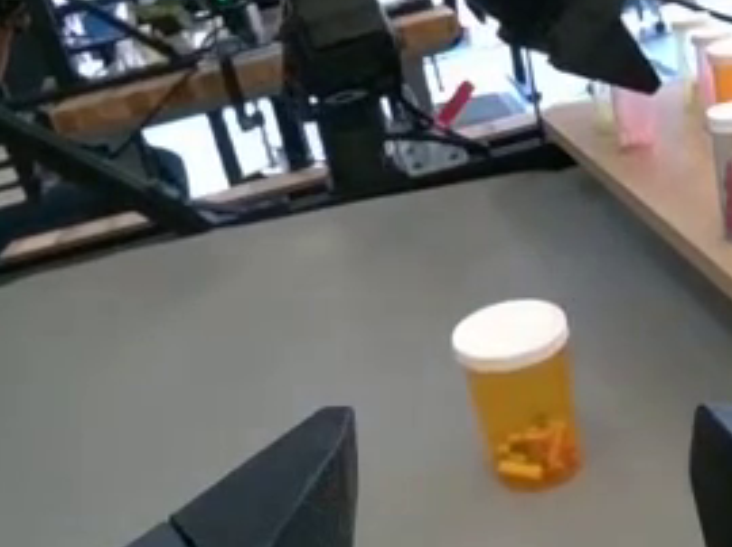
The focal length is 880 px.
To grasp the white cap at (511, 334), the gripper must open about 0.044 m.
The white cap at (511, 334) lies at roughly 0.338 m from the camera.
